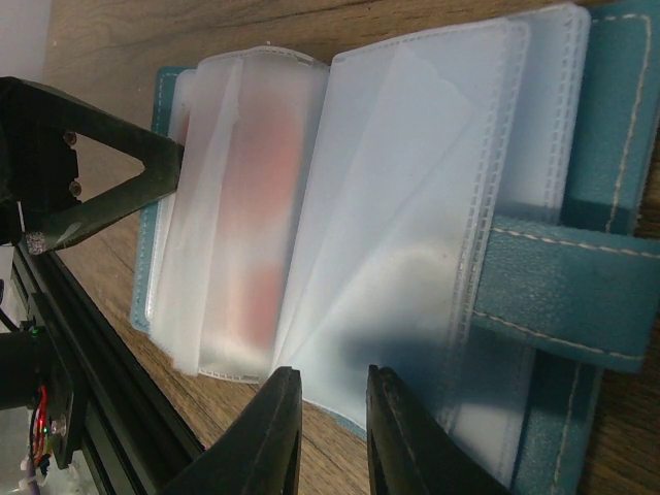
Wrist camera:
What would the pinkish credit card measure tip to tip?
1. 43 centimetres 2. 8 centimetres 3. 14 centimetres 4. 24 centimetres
2
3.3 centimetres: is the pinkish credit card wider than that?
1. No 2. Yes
1
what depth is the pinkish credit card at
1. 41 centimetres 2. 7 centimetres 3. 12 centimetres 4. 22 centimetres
3
